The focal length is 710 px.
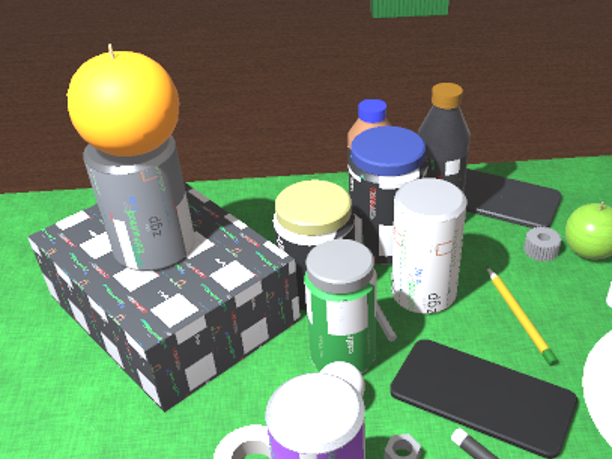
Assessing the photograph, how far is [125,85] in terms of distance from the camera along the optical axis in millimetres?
539

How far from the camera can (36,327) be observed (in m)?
0.715

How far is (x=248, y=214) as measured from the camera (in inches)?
33.04

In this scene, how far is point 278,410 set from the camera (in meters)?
0.467

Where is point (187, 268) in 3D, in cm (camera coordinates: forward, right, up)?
(64.6, -10.5, -3.5)

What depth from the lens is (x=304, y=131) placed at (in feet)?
9.077

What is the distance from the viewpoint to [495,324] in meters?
0.679

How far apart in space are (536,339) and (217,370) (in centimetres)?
29.6

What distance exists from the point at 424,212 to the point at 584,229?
0.204m

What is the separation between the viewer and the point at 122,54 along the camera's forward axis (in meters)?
0.559

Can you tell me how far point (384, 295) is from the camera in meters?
0.720

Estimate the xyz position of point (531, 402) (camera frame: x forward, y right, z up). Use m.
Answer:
(0.594, 0.194, -0.149)

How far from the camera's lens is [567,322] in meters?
0.674

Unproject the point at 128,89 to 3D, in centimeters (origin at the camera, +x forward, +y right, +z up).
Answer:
(53.9, -12.9, 10.2)
